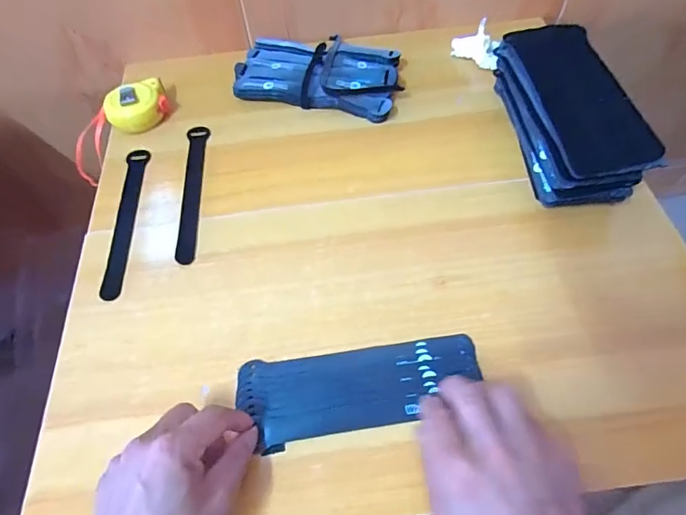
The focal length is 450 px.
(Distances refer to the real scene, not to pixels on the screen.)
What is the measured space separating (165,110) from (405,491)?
50.0cm

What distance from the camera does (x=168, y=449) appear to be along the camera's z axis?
276 millimetres

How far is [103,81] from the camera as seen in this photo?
775mm

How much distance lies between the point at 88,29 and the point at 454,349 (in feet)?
2.546

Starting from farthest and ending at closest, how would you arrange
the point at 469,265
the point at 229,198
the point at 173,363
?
the point at 229,198 > the point at 469,265 > the point at 173,363

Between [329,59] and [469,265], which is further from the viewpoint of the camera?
[329,59]

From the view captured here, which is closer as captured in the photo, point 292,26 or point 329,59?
point 329,59

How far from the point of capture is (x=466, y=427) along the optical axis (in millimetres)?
287

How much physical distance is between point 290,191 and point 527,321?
0.960 ft

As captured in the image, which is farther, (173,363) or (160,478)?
(173,363)

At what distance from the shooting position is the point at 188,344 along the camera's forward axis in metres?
0.405

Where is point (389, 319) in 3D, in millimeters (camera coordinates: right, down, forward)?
(44, 59, 423)

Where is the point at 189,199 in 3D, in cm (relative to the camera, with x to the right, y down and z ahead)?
(-16.8, -6.4, 49.1)

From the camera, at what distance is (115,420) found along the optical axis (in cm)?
36.6

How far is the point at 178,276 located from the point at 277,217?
0.121 meters

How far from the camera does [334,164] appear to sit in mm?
546

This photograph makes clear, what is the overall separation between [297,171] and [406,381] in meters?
0.284

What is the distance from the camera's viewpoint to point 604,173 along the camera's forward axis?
412mm

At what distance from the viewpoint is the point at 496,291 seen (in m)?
0.423

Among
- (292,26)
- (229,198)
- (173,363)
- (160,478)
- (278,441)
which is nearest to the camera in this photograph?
(160,478)

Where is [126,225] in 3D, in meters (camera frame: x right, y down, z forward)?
(-0.232, -0.034, 0.479)

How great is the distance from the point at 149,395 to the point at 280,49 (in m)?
0.457

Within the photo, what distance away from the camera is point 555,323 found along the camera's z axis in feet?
1.316
